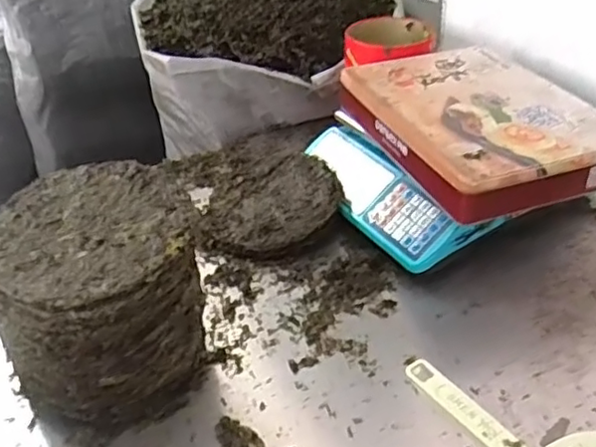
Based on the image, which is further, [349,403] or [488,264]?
[488,264]

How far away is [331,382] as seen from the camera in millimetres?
700

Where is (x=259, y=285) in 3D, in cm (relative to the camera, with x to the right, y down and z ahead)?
(-5.2, 8.4, 85.1)

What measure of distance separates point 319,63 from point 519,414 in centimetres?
84.2

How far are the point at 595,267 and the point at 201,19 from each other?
891 millimetres

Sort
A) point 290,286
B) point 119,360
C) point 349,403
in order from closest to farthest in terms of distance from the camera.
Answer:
point 119,360
point 349,403
point 290,286

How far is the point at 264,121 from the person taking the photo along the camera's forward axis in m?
1.255

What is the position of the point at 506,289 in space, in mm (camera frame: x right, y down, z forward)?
(283, 89, 835)

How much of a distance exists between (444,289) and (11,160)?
1459mm

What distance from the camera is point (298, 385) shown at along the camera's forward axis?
0.696m

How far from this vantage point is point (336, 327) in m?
0.777

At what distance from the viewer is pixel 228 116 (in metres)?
1.237

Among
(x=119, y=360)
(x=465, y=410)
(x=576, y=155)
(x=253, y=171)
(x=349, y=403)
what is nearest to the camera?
(x=465, y=410)

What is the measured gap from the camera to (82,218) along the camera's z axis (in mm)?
647

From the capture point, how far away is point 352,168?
3.245 ft

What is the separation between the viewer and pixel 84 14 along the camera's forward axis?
1.608 meters

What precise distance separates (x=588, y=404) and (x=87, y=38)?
145.3cm

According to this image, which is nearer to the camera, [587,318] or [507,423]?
[507,423]

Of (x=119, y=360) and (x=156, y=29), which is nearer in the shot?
(x=119, y=360)

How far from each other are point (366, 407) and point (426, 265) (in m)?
0.226

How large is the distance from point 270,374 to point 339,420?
10.0 centimetres

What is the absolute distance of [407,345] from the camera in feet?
2.446

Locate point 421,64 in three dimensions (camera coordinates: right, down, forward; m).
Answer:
(0.204, -0.263, 1.030)
